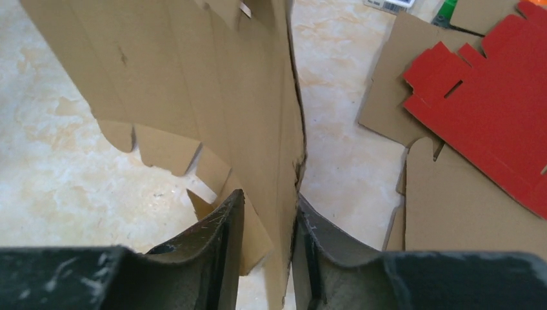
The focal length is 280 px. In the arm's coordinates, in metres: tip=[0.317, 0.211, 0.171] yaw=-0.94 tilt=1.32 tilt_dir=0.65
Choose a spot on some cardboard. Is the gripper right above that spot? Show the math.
Cardboard: at (479, 104)
Spot straight below the gripper: (275, 241)
Offset right in the picture ≈ 0.233 m
Offset up in the picture ≈ 0.144 m
Picture right, in the arm's axes = (cos(yaw), sin(yaw)) = (cos(-0.94), sin(-0.94)) = (0.590, -0.808)
Picture up, in the arm's axes = (-sin(yaw), cos(yaw)) = (0.808, 0.590)
Move = offset right × picture right + offset up × picture up = 0.233 × (0.590, -0.808) + 0.144 × (0.808, 0.590) = (0.254, -0.103) m
Target = tip + move = (0.317, 0.211) + (0.254, -0.103) = (0.571, 0.108) m
Distance to move = √(0.254² + (-0.103)²) = 0.274 m
Lined up (within 0.02 m)? 0.274 ≥ 0.02, so no
